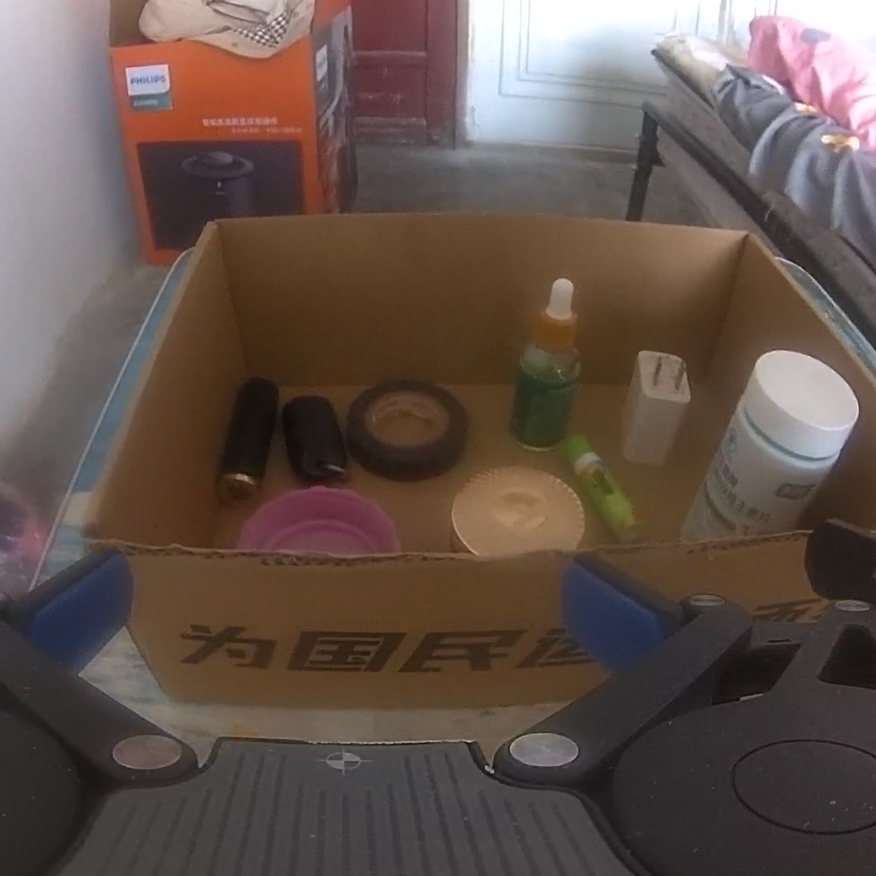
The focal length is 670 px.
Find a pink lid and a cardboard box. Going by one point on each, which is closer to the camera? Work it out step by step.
Pink lid: at (316, 519), depth ≈ 30.4 cm
Cardboard box: at (322, 305), depth ≈ 36.4 cm
Depths: 30.4 < 36.4
Answer: pink lid
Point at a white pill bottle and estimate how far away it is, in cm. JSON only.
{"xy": [793, 422], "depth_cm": 21.5}
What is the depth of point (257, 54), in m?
1.082
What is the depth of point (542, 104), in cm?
185.6
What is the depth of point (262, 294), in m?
0.361
